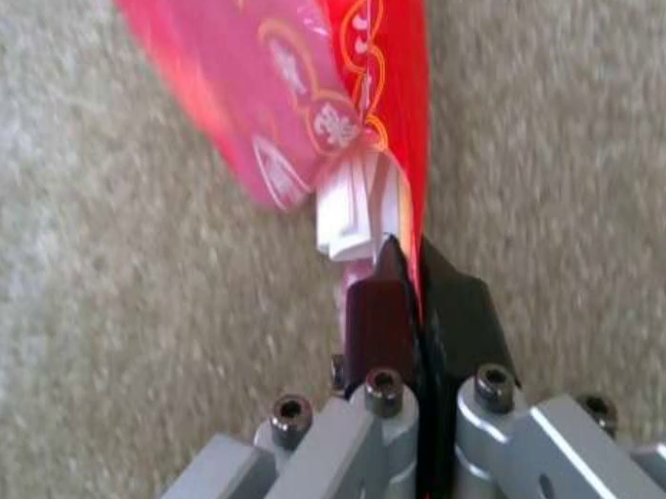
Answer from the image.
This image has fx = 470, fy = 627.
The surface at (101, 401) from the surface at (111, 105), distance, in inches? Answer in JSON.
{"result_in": 3.3}
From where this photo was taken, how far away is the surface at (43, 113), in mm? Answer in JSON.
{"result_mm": 181}
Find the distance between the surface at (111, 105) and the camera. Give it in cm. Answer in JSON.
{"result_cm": 17.5}
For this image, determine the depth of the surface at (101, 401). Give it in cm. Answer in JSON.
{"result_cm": 13.7}
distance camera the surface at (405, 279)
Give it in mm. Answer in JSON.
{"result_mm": 121}
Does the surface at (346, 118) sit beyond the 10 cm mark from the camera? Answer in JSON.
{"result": true}
